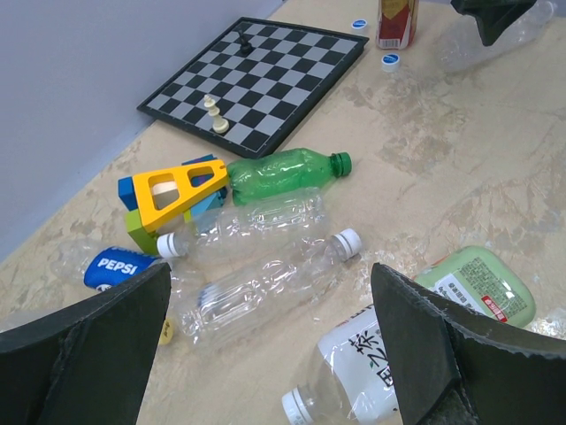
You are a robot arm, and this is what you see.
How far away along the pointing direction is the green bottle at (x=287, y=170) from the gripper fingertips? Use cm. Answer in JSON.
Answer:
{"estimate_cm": 24.7}
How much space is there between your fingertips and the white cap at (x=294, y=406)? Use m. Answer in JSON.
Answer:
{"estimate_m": 0.195}
